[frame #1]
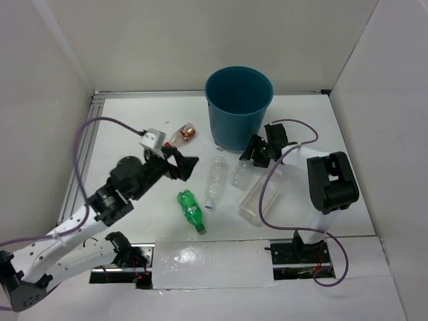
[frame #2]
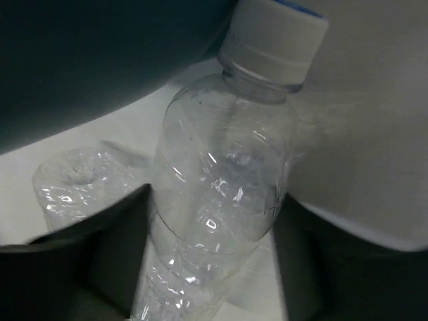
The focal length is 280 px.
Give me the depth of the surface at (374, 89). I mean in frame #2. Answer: 10.5 centimetres.
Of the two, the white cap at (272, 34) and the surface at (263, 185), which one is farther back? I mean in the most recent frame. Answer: The surface at (263, 185).
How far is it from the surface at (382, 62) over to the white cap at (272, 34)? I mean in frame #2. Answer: 4.4 centimetres.
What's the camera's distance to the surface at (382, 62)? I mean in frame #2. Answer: 10.0 centimetres.
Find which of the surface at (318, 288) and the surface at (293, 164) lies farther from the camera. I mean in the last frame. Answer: The surface at (293, 164).
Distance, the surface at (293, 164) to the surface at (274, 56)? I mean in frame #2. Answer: 5.8 centimetres.
